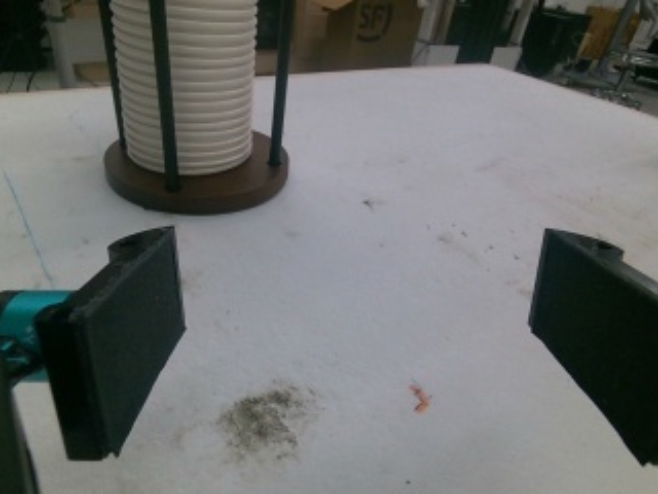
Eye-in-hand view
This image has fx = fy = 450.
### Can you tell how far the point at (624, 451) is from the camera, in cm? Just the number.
15.2

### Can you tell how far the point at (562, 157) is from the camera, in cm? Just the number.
39.0

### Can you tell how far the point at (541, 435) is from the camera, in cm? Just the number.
15.2

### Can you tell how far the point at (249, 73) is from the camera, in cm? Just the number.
23.9

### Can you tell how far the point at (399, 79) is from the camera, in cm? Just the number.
53.9

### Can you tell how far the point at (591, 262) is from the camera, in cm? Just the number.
8.7

